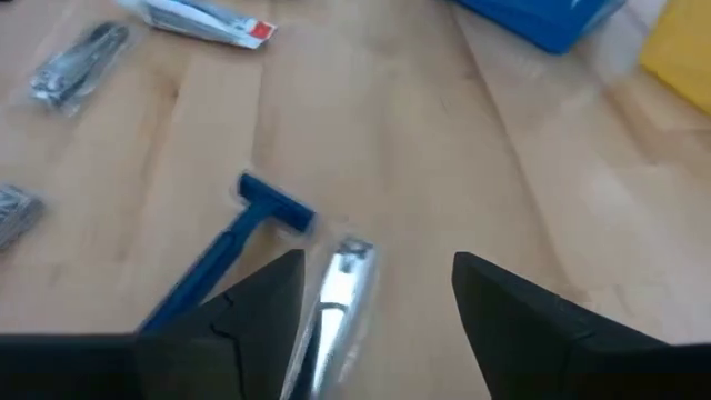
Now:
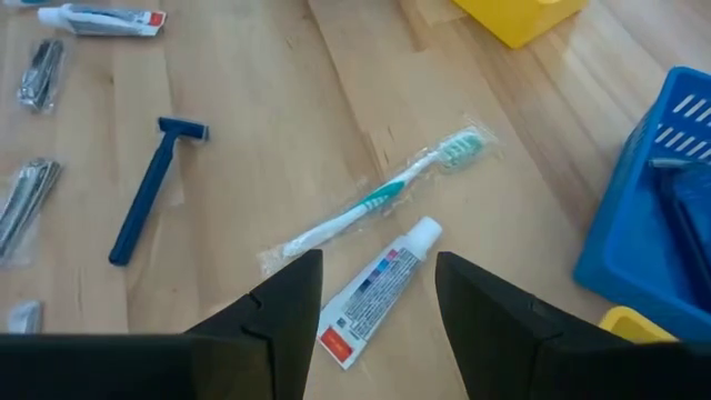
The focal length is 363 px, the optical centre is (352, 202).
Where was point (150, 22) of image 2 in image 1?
[252, 32]
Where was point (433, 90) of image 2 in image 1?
[687, 235]
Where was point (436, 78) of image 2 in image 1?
[687, 215]
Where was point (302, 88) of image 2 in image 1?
[464, 177]
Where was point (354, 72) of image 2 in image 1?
[548, 173]
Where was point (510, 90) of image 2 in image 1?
out of view
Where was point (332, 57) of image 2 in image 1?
[511, 140]
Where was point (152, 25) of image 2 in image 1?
[255, 36]
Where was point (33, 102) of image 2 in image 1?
[49, 97]
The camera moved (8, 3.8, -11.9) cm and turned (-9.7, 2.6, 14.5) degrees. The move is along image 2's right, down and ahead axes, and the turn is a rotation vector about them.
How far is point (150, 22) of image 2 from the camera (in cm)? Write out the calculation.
In image 1: (252, 32)
Lens distortion: small
Without the rotation = (252, 32) rotated by (9.7, -2.6, -14.5) degrees = (171, -16)
Shift in y = -16 - 22 = -38 px
Pixels from centre = -16 - 202 = -218 px
Depth = (focal length * move down - pixels from centre * move ahead) / shift = (363 * 3.8 - (-218) * (-11.9)) / (-38) = (1379.4 - 2594.2) / (-38) = -1214.8 / (-38) = 32.0 cm
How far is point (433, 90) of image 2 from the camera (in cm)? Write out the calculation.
In image 1: (687, 235)
Lens distortion: small
Without the rotation = (687, 235) rotated by (9.7, -2.6, -14.5) degrees = (654, 93)
Shift in x = 654 - 433 = 221 px
Pixels from centre = 654 - 352 = 302 px
Depth = (focal length * move right - pixels from centre * move ahead) / shift = (363 * 8 - 302 * (-11.9)) / 221 = (2904 - (-3593.8)) / 221 = 6497.8 / 221 = 29.4 cm
